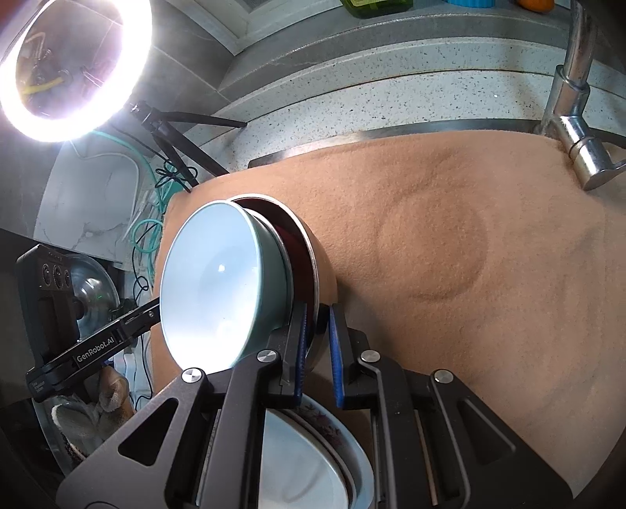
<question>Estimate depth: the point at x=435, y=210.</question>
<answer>Around 0.169 meters.</answer>
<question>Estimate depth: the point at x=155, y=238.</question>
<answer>Around 0.448 meters.</answer>
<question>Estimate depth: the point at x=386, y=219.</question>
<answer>Around 0.188 meters.</answer>
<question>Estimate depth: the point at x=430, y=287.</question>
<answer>Around 0.159 meters.</answer>
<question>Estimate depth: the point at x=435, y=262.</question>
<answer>Around 0.161 meters.</answer>
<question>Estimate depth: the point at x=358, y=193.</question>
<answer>Around 0.205 meters.</answer>
